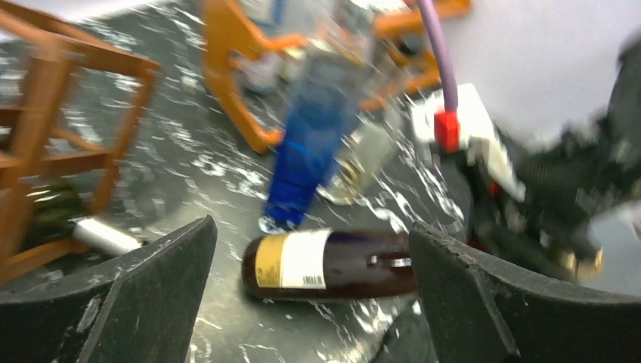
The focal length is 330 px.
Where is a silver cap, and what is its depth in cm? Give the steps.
Position in the image: (104, 236)
Edges: (103, 253), (114, 227)
Size in pixels = sqrt((114 - 103)^2 + (253 - 227)^2) = 28 px
Real size: about 2.8 cm
Distance from the camera = focal length * real size / size in pixels = 330 * 2.8 / 28 = 33.0 cm
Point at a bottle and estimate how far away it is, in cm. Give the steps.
Position in the image: (332, 265)
Edges: (327, 228), (330, 300)
Size in pixels = sqrt((330 - 327)^2 + (300 - 228)^2) = 72 px
Real size: about 7.2 cm
Distance from the camera = focal length * real size / size in pixels = 330 * 7.2 / 72 = 33.0 cm
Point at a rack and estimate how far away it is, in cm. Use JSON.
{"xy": [53, 136], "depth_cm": 25.9}
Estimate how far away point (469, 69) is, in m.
0.72
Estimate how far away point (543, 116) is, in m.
0.68
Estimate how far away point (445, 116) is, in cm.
19.5
